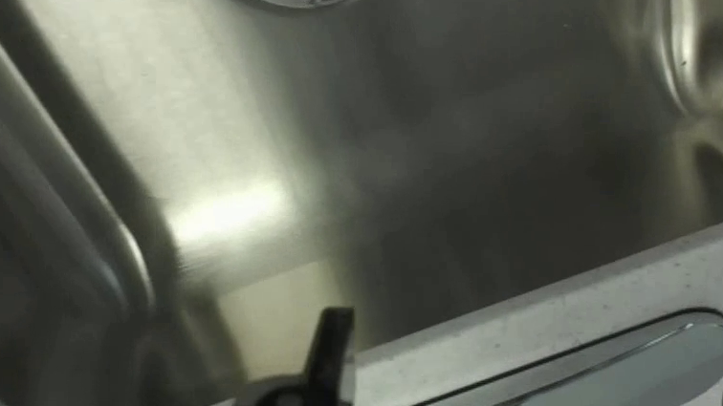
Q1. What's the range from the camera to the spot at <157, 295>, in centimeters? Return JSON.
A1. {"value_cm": 42.5}

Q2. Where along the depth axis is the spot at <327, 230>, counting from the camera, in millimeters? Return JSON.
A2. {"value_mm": 429}

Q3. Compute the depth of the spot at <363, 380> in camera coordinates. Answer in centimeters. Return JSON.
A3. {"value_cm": 31.5}

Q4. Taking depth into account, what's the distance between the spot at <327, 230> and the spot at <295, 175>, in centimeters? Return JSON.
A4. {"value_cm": 3.9}

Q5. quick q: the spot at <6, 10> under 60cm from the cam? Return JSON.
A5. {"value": true}

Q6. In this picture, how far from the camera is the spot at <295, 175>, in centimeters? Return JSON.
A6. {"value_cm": 42.1}

